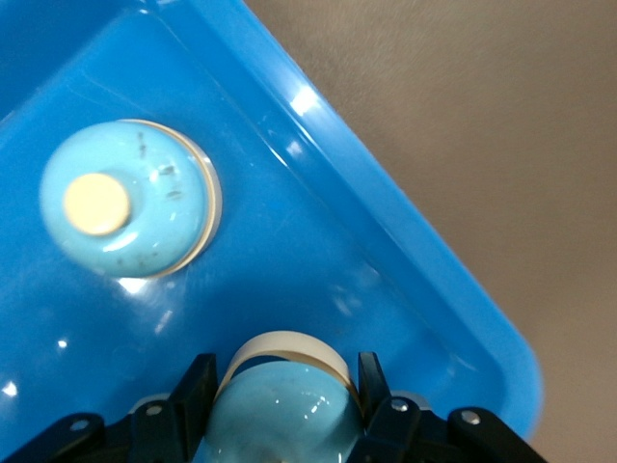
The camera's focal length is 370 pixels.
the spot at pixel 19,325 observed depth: 16.6 centimeters
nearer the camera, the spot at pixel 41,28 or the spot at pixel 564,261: the spot at pixel 41,28
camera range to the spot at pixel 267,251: 16.8 centimeters
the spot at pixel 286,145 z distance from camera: 15.9 centimeters
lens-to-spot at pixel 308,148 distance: 13.9 centimeters
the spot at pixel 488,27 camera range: 16.4 centimeters
